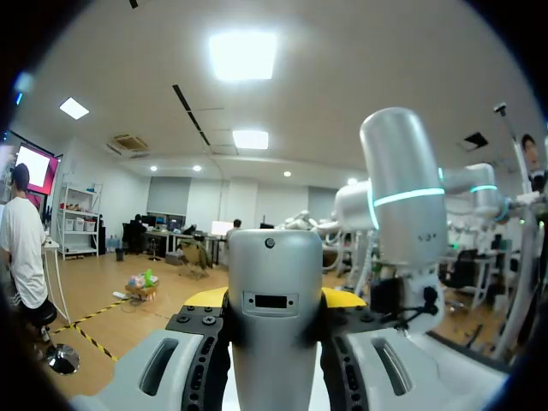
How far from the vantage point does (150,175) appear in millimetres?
4687

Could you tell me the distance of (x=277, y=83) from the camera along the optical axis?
5.472ft

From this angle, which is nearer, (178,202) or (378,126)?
(378,126)

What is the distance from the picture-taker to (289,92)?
181.1 centimetres

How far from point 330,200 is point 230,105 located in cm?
375.1

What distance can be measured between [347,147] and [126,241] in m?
5.865

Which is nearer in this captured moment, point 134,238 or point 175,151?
point 175,151

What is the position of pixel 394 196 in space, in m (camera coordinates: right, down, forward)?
(0.124, -0.017, 0.165)

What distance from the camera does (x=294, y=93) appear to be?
1.835 meters

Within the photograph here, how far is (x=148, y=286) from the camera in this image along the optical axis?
1.739m

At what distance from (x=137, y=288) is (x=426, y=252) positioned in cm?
251.0

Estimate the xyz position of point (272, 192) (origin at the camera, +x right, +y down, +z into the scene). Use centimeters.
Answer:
(-15.4, -52.9, 485.5)

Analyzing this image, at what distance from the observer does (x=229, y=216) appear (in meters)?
4.662

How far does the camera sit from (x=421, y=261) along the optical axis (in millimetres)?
142

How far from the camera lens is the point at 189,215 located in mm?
4632

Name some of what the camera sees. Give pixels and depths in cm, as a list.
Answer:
- silver probe (273,261): 7.6 cm

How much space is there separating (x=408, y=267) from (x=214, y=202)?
4.951m

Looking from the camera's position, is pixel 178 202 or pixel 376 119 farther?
pixel 178 202
